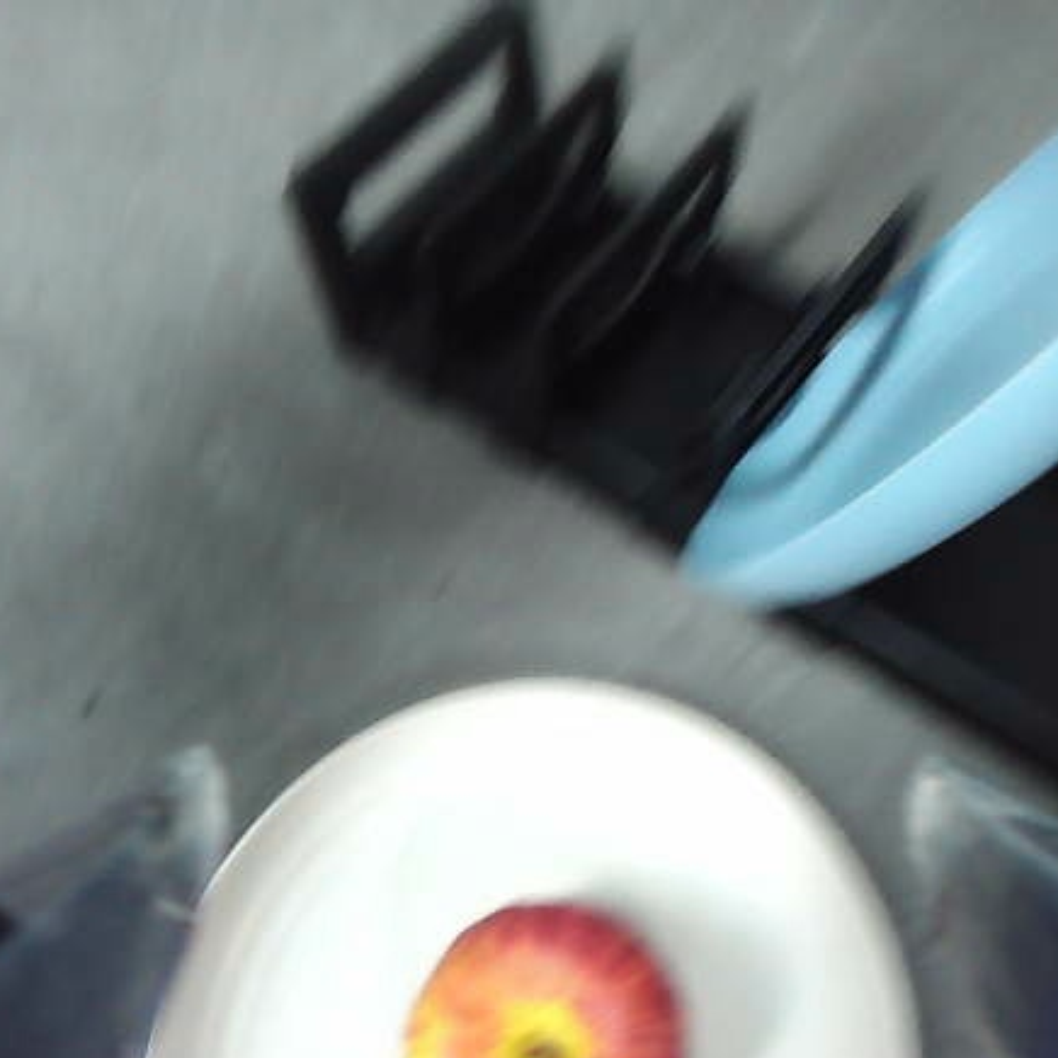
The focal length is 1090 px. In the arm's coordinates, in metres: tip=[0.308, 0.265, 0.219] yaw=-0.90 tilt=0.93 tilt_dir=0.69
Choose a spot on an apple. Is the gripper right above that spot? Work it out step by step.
Apple: pixel (542, 1032)
Spot straight below the gripper: (571, 1009)
Offset right in the image ≈ -0.007 m
Offset up in the image ≈ -0.005 m
Image right, in the arm's axes = (cos(yaw), sin(yaw)) = (cos(-0.90), sin(-0.90)) = (0.622, -0.783)
Image up, in the arm's axes = (-sin(yaw), cos(yaw)) = (0.783, 0.622)
Move = offset right × image right + offset up × image up = -0.007 × (0.622, -0.783) + (-0.005) × (0.783, 0.622) = (-0.008, 0.002) m
Target = tip + move = (0.308, 0.265) + (-0.008, 0.002) = (0.300, 0.267) m
Length of the move = √((-0.008)² + 0.002²) = 0.008 m
Lined up (within 0.02 m)? 0.008 < 0.02, so yes
